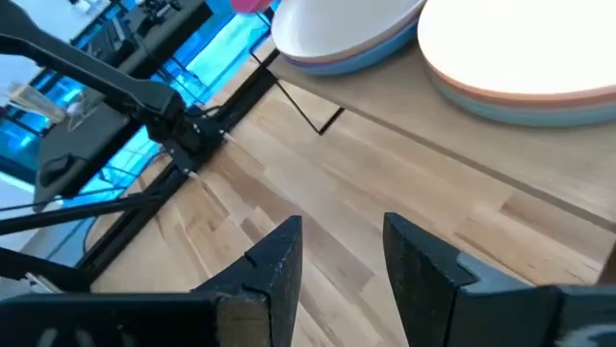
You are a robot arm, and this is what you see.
What's the sideways correction so the jaws line up with the blue plate at pixel <388, 47> in millimetres?
=> 57 millimeters right.
To aim the TCP right at the blue plate at pixel <388, 47>, is that up or down in the image?
=> Up.
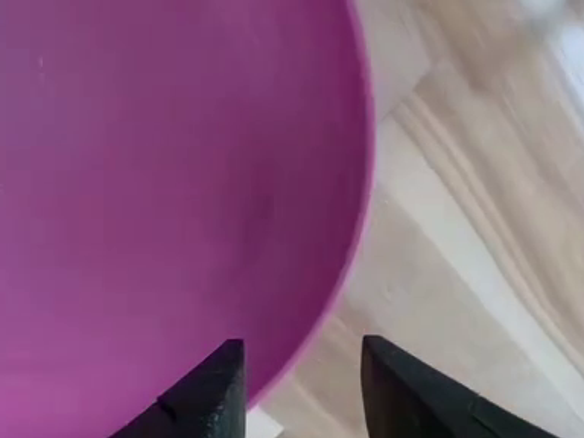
What's the sideways correction so the jaws line up with the pale pink plate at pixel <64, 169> in millimetres?
=> 69 millimeters left.
To aim the TCP right at the pale pink plate, is that up or down in the image?
=> Up.
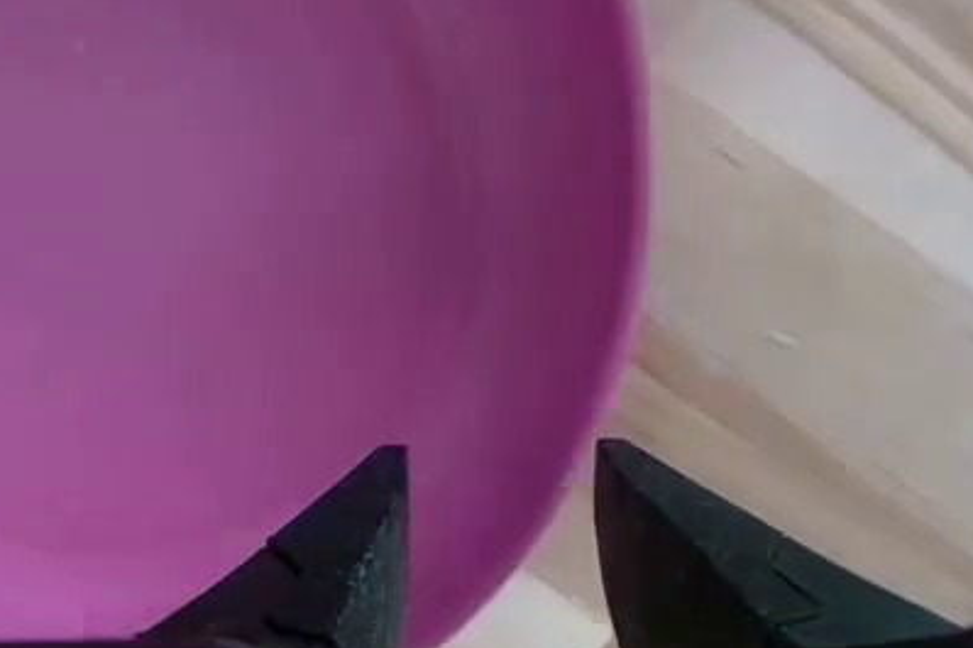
What's the sideways correction so the jaws line up with the pale pink plate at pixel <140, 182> in millimetres?
=> 65 millimeters left.
To aim the TCP right at the pale pink plate, is that up or down in the image?
=> Up.
